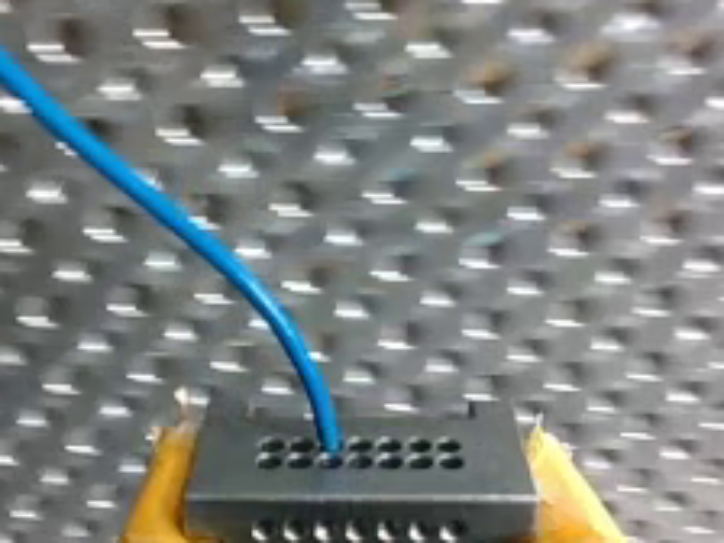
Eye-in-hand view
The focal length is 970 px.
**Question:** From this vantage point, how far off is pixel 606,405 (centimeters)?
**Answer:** Pixel 606,405 sits about 24.9 cm away.

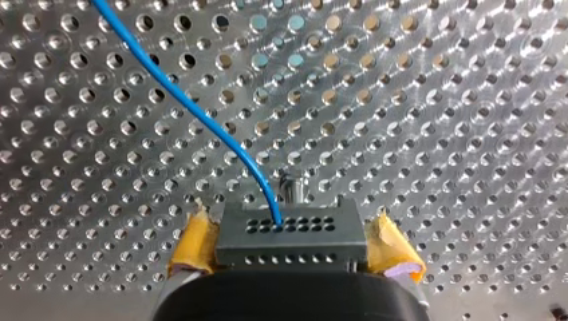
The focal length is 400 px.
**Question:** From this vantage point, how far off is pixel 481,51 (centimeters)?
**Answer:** Pixel 481,51 sits about 22.2 cm away.

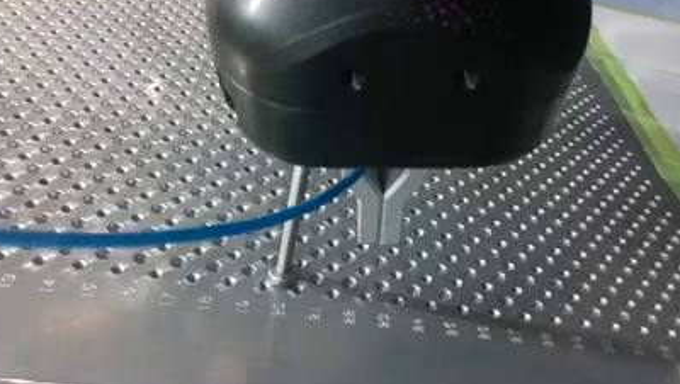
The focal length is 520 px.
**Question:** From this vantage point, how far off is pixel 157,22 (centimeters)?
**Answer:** Pixel 157,22 sits about 49.1 cm away.

